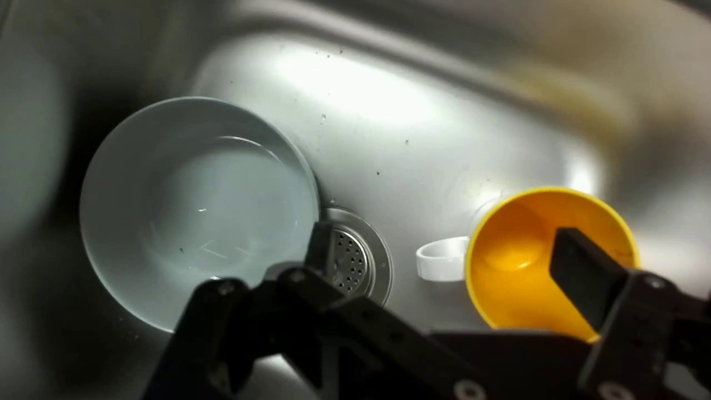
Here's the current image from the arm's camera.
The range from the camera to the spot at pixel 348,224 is 0.36m.
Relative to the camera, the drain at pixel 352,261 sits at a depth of 0.36m.
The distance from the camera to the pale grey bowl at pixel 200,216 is 0.37m.
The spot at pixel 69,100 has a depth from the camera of 0.29m.
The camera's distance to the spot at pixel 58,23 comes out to 0.26m.
